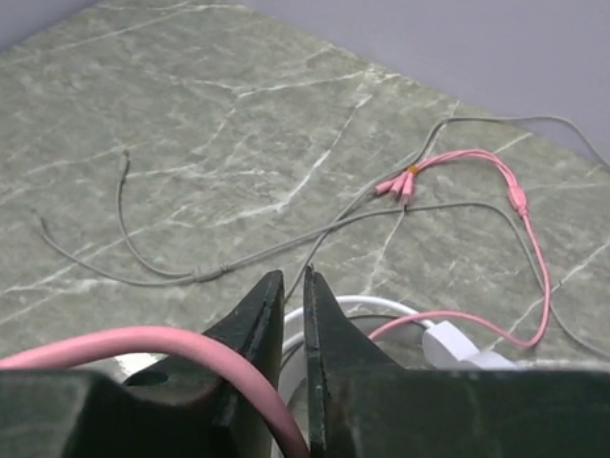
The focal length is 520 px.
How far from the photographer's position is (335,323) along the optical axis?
0.105 meters

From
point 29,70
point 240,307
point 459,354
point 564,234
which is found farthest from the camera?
point 29,70

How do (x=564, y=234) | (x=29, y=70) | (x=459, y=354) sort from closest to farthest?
(x=459, y=354), (x=564, y=234), (x=29, y=70)

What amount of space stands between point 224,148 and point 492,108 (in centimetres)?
31.9

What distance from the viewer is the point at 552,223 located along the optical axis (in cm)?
50.8

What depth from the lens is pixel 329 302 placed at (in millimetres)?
117

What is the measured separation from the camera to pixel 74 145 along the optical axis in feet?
1.904

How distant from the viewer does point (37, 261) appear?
1.590 feet

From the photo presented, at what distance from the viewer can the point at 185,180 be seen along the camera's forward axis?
1.792 ft

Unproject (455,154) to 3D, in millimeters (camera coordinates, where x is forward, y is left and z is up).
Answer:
(552, -162, 81)

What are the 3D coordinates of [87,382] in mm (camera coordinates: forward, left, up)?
(40, 17, -12)

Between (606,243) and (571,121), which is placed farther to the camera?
(571,121)

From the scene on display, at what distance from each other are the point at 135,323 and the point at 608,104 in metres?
0.507

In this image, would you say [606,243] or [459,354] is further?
[606,243]

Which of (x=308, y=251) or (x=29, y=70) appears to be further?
(x=29, y=70)

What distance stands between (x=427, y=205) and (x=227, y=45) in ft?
1.197

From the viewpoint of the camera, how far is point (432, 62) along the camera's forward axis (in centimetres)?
62.3

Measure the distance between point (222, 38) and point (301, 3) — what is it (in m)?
0.118

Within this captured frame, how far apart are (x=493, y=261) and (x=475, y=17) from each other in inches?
10.60

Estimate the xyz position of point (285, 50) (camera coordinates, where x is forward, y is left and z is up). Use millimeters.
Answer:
(688, 26, 240)

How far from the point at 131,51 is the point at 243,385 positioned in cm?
69.8

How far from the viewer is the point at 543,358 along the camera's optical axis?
42.4 cm

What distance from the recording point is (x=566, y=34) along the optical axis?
501 mm
